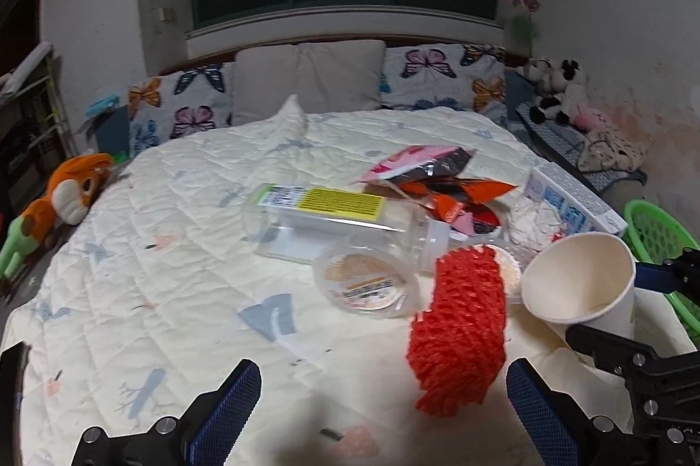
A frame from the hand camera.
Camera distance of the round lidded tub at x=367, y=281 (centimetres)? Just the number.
19.4
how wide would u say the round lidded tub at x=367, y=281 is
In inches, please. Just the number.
2.7
